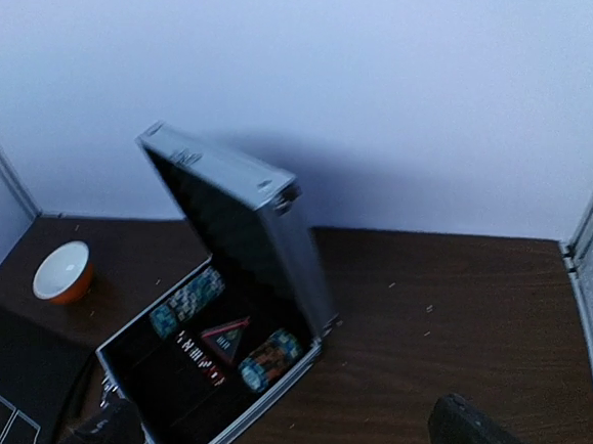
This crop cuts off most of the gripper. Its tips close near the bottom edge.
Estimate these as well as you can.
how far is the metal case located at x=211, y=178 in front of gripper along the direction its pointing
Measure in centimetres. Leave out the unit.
17.8
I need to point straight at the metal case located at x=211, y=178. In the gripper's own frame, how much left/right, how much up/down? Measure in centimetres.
left: 5.1, up: 2.9
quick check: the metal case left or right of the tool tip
left
